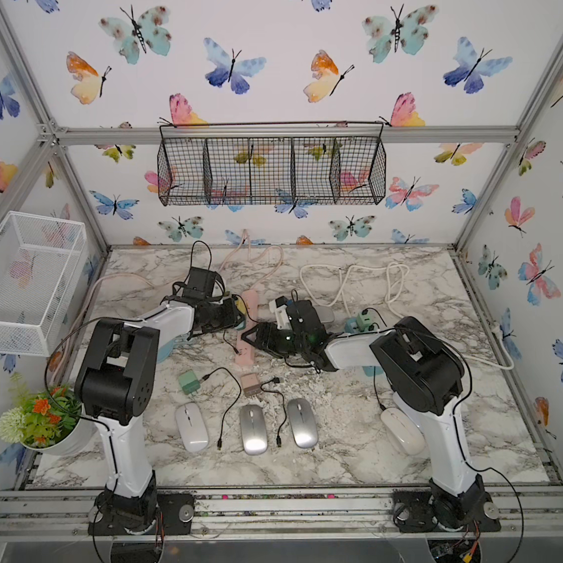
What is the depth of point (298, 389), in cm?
92.8
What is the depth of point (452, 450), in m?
0.605
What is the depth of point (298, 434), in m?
0.866
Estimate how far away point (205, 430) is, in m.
0.846
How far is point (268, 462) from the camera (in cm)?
82.2
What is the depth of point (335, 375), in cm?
94.8
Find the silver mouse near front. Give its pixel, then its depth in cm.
(253, 423), 84.9 cm
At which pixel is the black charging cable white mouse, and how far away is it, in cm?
(220, 442), 84.5 cm
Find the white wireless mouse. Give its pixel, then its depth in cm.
(192, 426), 84.6 cm
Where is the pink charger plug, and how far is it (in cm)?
(251, 383), 91.2 cm
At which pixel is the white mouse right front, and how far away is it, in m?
(402, 430), 0.844 m
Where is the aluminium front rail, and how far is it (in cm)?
(532, 514), 76.2 cm
